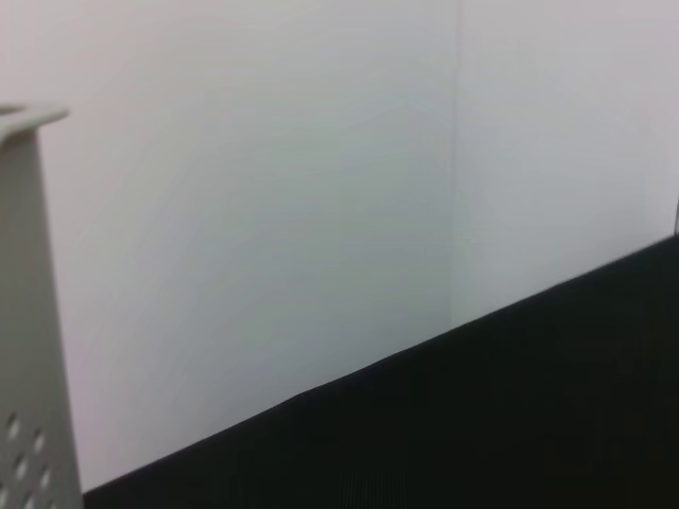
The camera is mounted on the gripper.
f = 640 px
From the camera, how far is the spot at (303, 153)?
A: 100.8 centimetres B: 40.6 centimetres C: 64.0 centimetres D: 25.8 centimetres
B
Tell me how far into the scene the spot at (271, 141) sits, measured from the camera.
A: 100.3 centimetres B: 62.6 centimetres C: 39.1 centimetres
C
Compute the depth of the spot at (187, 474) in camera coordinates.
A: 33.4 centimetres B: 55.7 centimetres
A
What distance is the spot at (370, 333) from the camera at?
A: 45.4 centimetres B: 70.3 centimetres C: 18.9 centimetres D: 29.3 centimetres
A
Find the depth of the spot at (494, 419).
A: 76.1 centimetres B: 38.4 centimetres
B
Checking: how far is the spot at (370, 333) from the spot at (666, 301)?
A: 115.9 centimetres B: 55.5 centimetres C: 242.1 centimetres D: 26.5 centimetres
D
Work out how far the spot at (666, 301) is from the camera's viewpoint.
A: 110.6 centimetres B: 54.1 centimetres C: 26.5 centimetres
B
